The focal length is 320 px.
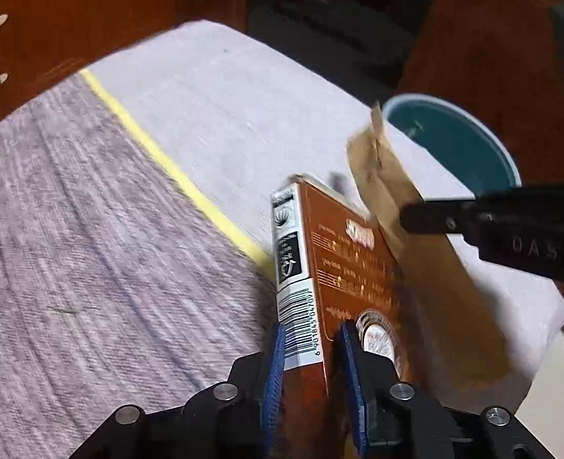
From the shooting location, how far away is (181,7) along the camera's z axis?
1134mm

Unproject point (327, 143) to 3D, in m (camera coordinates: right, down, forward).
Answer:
(0.040, -0.079, 0.284)

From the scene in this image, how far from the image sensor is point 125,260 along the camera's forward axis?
211 mm

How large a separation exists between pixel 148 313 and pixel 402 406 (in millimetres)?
173

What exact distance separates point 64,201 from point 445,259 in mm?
299

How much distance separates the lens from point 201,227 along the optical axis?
0.228 meters

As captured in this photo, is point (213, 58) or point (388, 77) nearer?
point (213, 58)

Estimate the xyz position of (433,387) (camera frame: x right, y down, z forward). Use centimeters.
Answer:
(9.8, 10.3, 17.5)

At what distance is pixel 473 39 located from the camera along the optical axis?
0.502 m

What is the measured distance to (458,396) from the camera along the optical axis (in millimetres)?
173

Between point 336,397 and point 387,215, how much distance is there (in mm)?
126

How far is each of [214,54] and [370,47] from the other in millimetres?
532

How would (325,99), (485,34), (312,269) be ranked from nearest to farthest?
(312,269), (325,99), (485,34)

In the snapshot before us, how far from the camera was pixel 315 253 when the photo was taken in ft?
0.425

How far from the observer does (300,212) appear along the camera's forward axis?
0.446 ft

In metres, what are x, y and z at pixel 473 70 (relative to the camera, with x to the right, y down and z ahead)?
(0.408, -0.362, 0.547)

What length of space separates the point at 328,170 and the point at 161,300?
0.168 meters

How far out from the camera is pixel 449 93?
2.075 ft

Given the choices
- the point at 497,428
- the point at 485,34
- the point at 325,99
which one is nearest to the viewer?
the point at 497,428

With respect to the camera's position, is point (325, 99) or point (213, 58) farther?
point (213, 58)

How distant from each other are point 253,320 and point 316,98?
0.238 m

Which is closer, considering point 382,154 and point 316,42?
point 382,154

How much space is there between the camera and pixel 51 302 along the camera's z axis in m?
0.187
